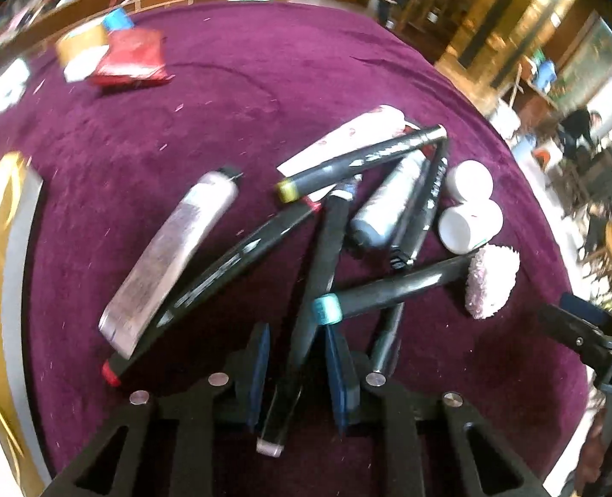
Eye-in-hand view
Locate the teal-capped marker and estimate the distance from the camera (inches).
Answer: (384, 295), 4.8 inches
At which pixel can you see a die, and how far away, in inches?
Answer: There isn't a die in this view.
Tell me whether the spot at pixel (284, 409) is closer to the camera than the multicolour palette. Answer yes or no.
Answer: I can't spot any multicolour palette.
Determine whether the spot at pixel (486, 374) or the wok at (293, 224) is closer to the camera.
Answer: The camera can't see the wok from here.
